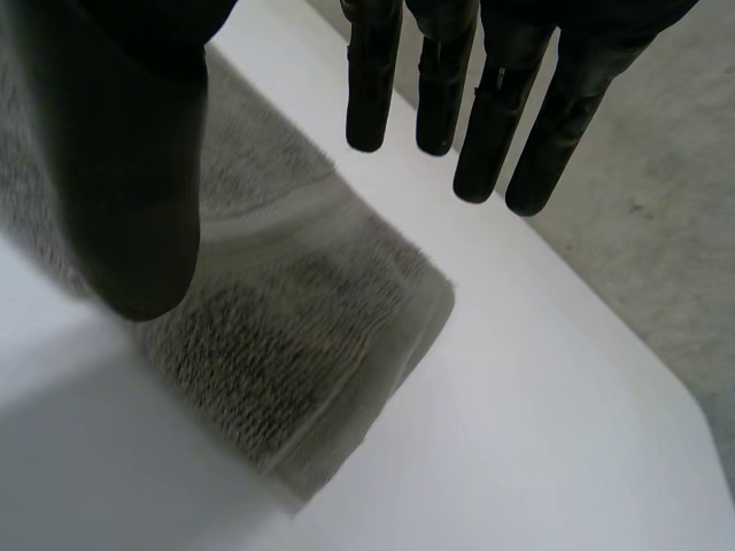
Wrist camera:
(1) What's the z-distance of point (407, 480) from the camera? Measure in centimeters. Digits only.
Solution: 19.2
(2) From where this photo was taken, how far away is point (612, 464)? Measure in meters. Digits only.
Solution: 0.311
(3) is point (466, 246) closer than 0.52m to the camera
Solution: Yep
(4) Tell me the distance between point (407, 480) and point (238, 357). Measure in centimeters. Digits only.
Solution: 8.9
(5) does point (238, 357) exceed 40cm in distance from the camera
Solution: Nope
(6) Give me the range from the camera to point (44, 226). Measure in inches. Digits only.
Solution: 6.4
